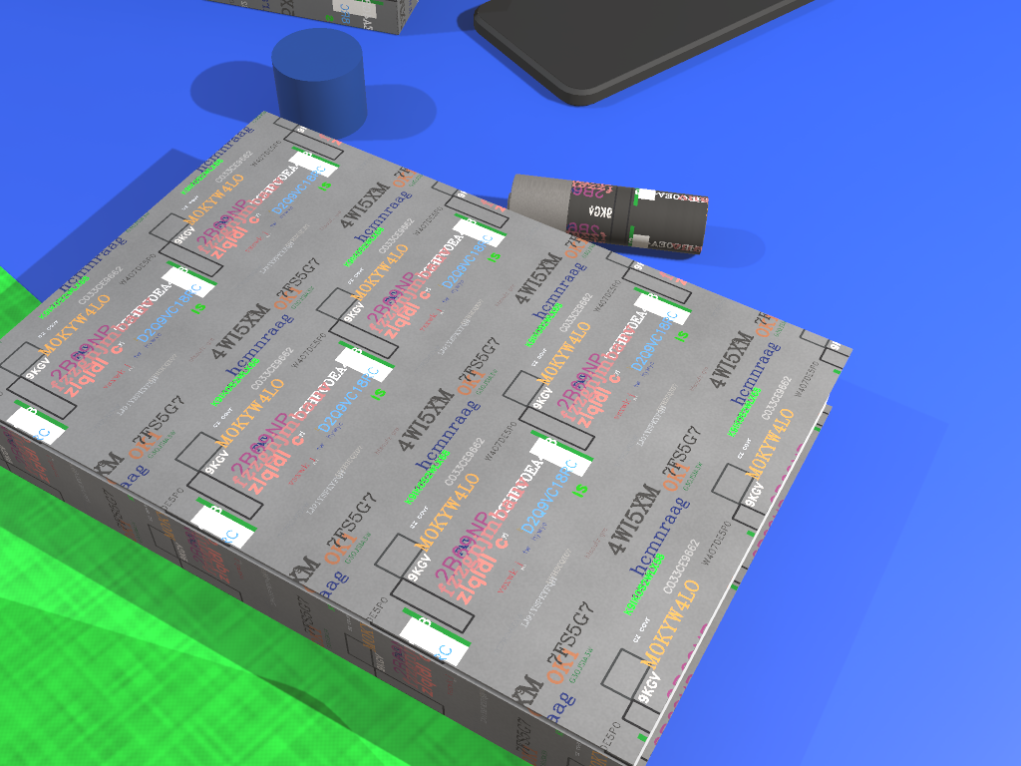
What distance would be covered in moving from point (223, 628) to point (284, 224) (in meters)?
0.137

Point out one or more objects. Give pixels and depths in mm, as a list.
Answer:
- cylinder (321, 81): 458 mm

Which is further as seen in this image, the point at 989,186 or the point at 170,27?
the point at 170,27

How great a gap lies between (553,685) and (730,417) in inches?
3.96

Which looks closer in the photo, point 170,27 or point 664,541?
point 664,541

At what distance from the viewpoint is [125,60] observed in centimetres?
51.1

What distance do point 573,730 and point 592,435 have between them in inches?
3.54

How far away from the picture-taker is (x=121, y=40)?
1.706 feet

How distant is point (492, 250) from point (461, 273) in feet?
0.048

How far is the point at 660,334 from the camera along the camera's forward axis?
37.6cm

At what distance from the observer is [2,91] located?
496 mm

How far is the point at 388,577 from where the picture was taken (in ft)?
1.045

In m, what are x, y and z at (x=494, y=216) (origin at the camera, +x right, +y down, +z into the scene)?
(-0.006, -0.056, 0.409)

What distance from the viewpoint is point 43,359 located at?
364 millimetres

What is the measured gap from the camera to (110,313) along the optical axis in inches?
14.83

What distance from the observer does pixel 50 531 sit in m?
0.360

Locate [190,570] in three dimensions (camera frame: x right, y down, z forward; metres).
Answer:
(-0.092, 0.054, 0.350)
